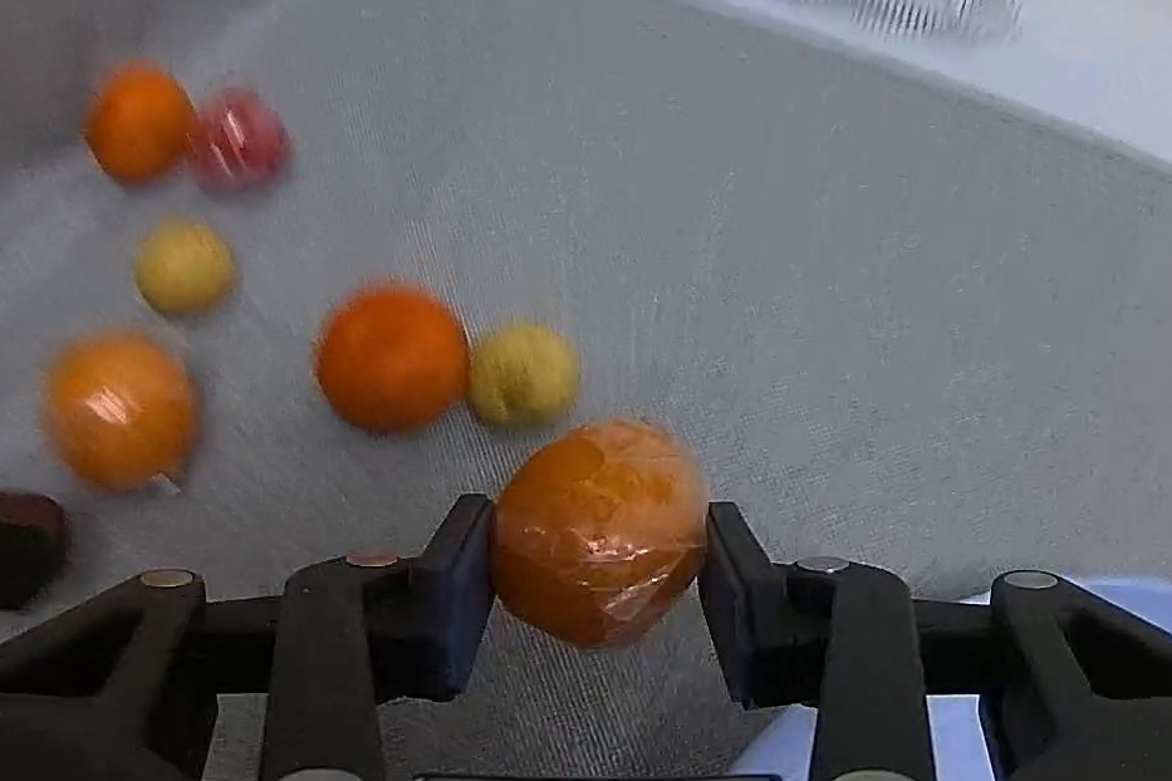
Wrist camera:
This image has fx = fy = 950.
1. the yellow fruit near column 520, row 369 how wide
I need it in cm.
approx. 2.6 cm
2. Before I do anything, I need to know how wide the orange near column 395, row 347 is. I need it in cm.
approx. 3.6 cm
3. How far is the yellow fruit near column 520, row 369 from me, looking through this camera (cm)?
approx. 22.0 cm
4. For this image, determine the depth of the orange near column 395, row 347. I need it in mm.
approx. 214 mm
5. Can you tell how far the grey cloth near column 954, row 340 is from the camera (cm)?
approx. 25.7 cm
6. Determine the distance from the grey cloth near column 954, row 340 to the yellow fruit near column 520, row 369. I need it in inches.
approx. 4.9 in
